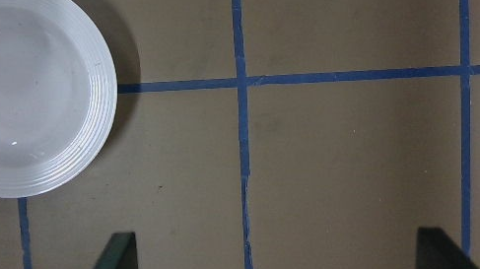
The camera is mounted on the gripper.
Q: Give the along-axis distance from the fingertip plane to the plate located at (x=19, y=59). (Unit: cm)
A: 32.9 centimetres.
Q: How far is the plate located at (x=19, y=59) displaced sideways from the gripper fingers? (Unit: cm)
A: Left 24.5 centimetres.
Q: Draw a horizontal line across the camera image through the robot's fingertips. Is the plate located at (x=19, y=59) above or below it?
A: Above.
